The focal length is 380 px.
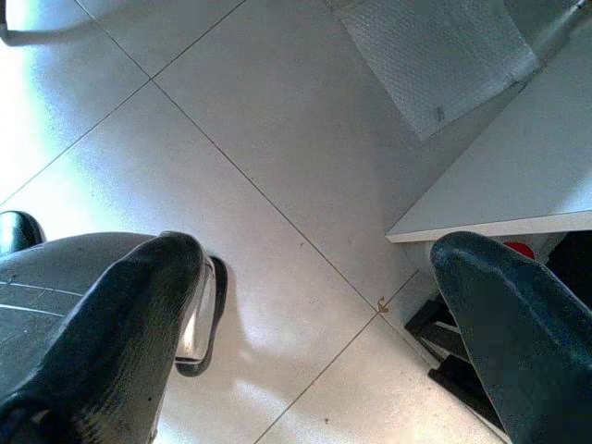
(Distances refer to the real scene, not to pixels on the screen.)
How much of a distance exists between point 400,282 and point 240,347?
0.987 ft

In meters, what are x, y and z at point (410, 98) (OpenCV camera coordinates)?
(0.213, -0.218, 0.685)

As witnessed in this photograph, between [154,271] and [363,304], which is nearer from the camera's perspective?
[154,271]

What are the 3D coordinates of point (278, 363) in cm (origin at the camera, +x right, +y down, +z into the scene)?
(-2.6, 24.8, 63.5)

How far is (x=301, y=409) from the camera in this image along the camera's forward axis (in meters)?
0.634

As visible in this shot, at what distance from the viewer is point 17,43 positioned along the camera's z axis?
609 millimetres

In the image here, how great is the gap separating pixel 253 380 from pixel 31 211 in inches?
17.86

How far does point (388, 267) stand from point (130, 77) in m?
0.550

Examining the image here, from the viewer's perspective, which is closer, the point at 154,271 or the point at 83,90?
the point at 154,271

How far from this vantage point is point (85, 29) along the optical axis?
62.2cm

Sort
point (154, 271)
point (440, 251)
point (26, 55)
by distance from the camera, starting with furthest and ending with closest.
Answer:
point (26, 55), point (440, 251), point (154, 271)

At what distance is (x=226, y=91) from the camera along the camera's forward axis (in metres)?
0.647

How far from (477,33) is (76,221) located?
0.794 meters

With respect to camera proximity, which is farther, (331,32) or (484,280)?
(331,32)

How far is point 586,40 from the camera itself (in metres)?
0.646

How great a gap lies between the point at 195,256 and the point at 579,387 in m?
0.083

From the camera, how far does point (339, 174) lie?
665 millimetres

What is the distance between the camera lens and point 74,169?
2.004 ft

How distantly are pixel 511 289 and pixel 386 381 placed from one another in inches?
25.93

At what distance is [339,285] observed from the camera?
2.154ft

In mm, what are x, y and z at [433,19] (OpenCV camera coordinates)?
(261, -370, 698)

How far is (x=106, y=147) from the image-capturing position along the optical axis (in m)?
0.618

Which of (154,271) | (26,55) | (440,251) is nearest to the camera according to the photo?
(154,271)
